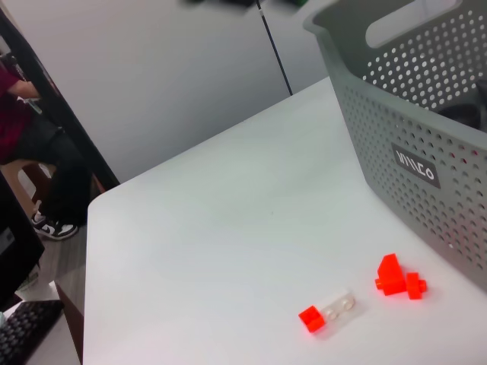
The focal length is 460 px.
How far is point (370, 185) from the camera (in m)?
0.486
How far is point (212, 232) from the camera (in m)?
0.569
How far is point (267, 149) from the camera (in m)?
0.685
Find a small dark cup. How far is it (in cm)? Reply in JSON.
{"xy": [466, 114], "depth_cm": 51.7}
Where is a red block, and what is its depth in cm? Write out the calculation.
Pixel: (391, 281)
Edges: (384, 257), (393, 293)
Span in pixels = sqrt((393 - 384)**2 + (293 - 257)**2) = 37 px
True span ~ 3.1 cm
Depth = focal length * true span / span in pixels = 460 * 3.1 / 37 = 38.5 cm
